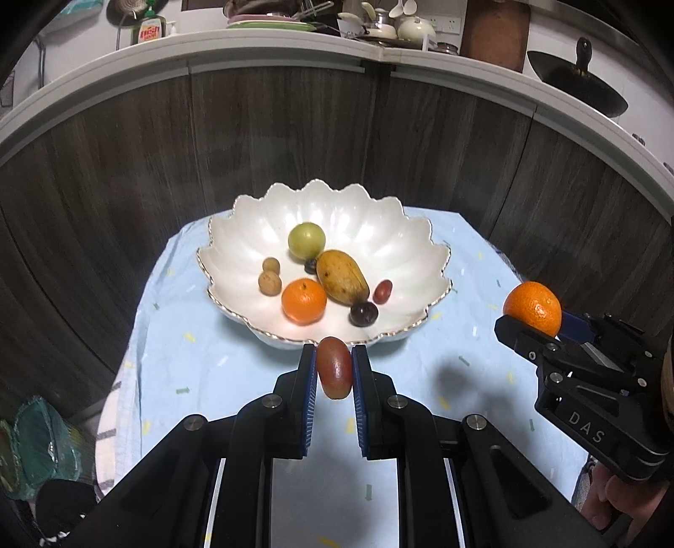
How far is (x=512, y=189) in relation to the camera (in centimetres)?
39.0

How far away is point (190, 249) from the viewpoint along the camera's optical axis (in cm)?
33.8

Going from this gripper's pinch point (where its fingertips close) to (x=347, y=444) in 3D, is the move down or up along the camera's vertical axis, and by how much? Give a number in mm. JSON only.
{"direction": "down", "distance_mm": 98}

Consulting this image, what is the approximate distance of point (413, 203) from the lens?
1.971ft

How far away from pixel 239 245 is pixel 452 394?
30.1 centimetres

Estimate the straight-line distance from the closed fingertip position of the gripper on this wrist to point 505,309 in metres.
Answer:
0.114

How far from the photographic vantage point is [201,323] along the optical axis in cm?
25.8

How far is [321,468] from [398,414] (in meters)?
0.154

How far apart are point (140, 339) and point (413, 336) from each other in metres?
0.306

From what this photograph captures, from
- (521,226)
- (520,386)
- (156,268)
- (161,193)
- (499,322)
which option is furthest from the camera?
(521,226)

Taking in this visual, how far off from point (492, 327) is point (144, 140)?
58.0cm

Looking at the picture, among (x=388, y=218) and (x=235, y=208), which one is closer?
(x=235, y=208)

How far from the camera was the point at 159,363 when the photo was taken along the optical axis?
0.214 meters

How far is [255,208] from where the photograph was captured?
0.336 meters

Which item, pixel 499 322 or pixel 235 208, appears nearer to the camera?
pixel 499 322

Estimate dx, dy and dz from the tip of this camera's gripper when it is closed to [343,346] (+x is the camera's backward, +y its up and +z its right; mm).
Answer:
(12, 7, 5)

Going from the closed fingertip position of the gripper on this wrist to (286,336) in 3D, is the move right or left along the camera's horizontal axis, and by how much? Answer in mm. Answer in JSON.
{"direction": "left", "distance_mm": 47}

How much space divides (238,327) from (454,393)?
23.6 cm

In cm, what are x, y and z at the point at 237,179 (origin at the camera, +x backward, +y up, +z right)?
(-45.2, 20.8, -19.0)

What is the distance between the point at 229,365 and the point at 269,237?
187mm

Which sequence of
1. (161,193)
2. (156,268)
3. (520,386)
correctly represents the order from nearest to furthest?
(520,386) < (156,268) < (161,193)

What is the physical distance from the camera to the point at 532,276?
427 millimetres

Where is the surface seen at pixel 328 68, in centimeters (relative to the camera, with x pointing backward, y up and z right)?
(-40.0, 45.4, -1.2)

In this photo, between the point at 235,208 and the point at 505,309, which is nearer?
the point at 505,309

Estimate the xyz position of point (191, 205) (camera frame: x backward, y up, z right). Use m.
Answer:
(-0.417, 0.152, -0.267)

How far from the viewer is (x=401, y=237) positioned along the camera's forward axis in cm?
34.7

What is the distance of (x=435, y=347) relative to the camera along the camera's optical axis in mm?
266
